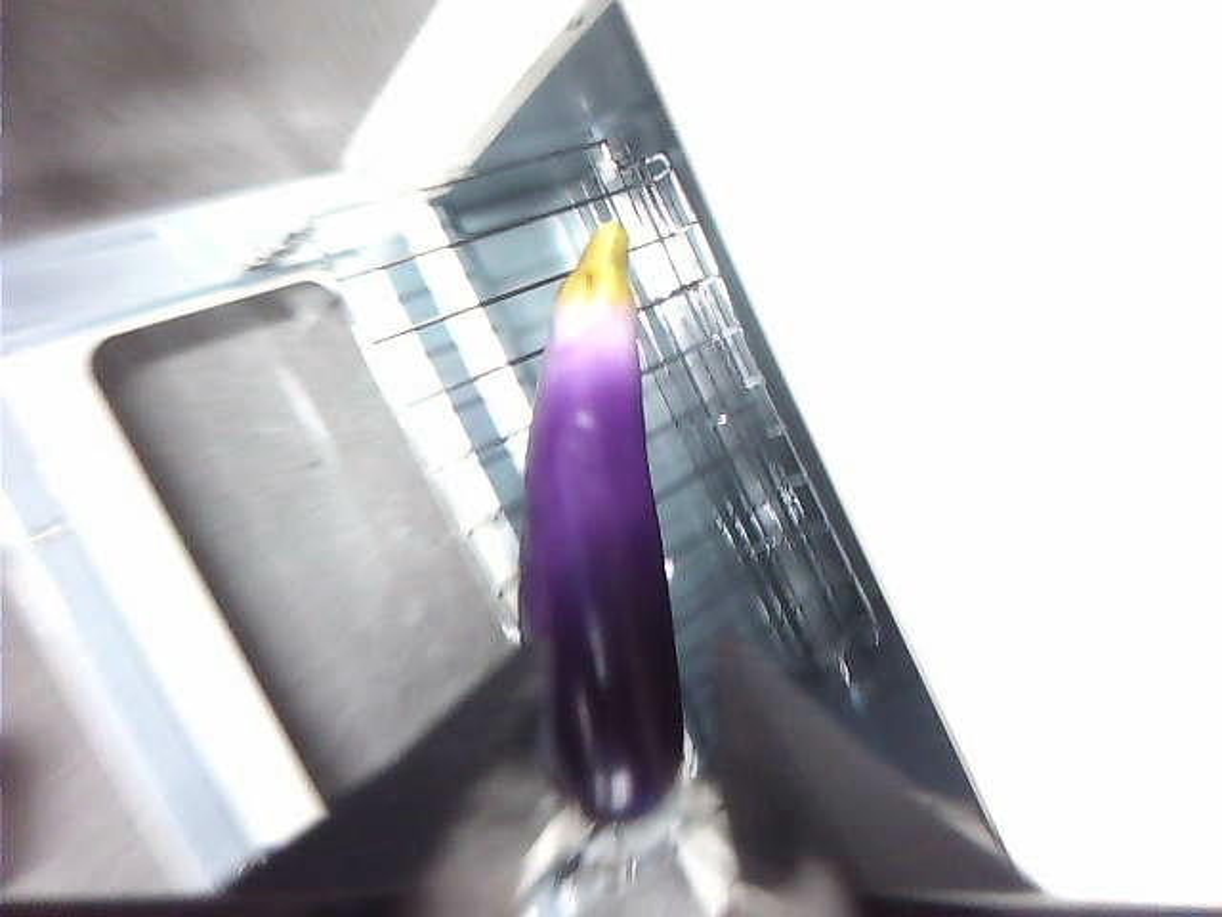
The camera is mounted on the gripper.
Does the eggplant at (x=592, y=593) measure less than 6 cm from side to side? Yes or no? yes
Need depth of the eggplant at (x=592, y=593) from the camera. approximately 9.5 in
